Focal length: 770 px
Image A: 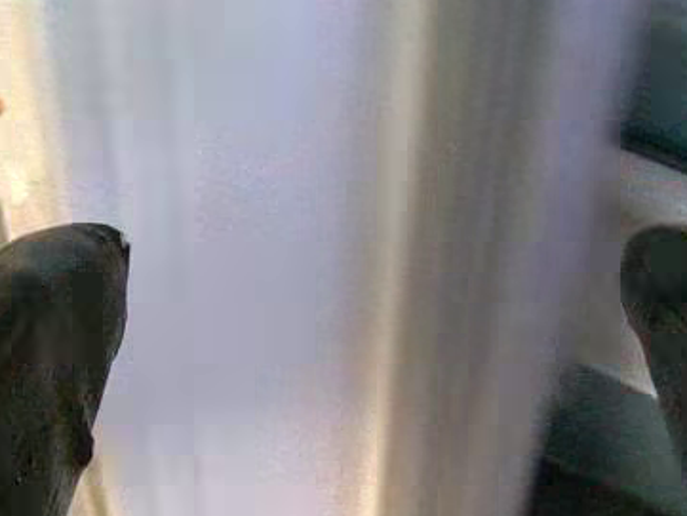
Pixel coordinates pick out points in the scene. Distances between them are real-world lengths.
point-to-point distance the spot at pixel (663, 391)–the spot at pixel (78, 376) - 7 centimetres
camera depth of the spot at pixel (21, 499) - 7 centimetres
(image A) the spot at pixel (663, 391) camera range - 9 centimetres
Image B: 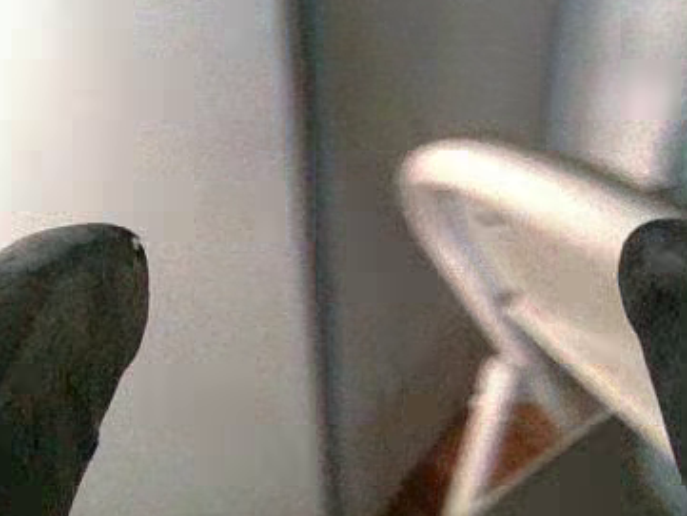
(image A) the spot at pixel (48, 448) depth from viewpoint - 8 centimetres
